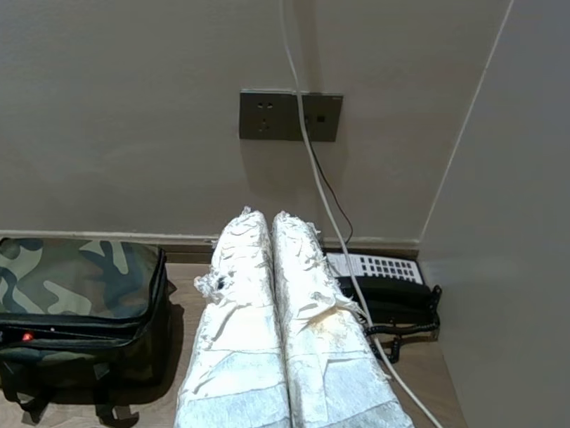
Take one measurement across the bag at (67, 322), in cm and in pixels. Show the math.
Physical span: about 26.2 cm
Endpoints: (64, 388), (71, 239)
Span in the image = sqrt((71 - 64)^2 + (388 - 239)^2) = 149 px
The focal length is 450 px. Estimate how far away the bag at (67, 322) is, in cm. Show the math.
Depth = focal length * physical span / span in the image = 450 * 26.2 / 149 = 79.1 cm
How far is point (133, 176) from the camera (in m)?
0.91
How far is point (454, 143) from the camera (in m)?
0.83
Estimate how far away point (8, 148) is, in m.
0.87
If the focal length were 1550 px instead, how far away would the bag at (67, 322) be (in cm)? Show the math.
Depth = focal length * physical span / span in the image = 1550 * 26.2 / 149 = 272.6 cm
